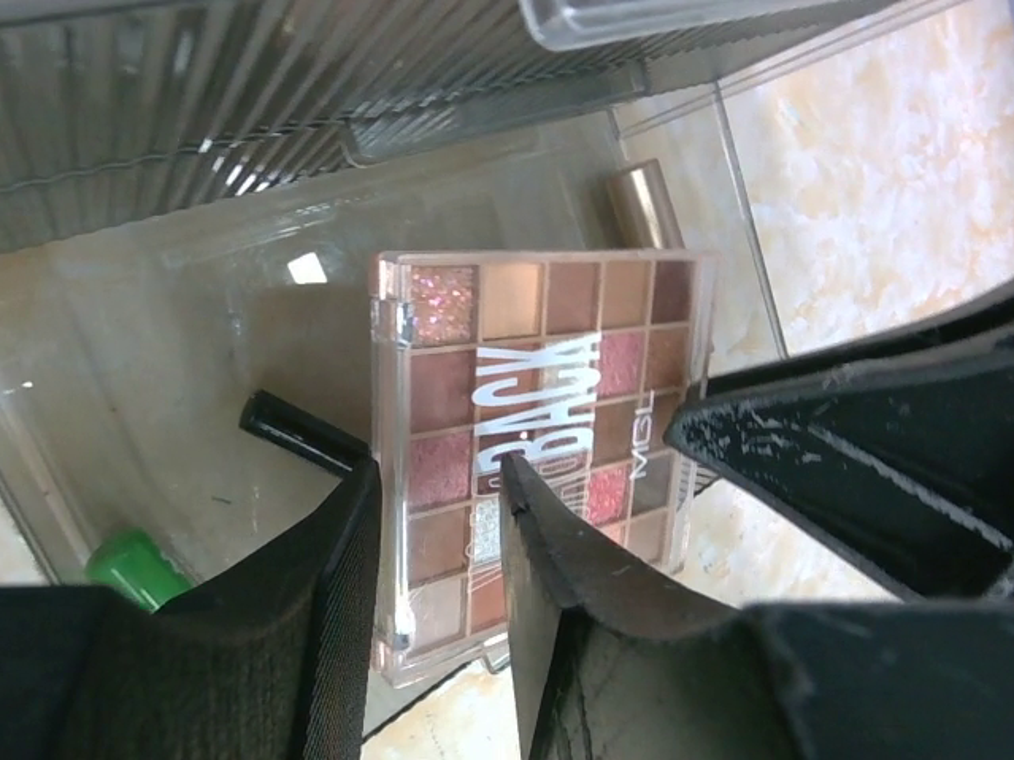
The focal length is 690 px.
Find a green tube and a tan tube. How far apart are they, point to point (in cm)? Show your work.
Green tube: pixel (130, 564), depth ≈ 17.8 cm
Tan tube: pixel (640, 194), depth ≈ 25.3 cm
Difference in the image plane ≈ 19.4 cm
Depth difference = 25.3 - 17.8 = 7.5 cm
Distance = √(difference in the image plane² + depth difference²) = √(19.4² + 7.5²) = 20.8 cm
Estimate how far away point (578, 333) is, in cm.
17.2
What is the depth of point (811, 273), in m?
0.332
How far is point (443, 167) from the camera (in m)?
0.240
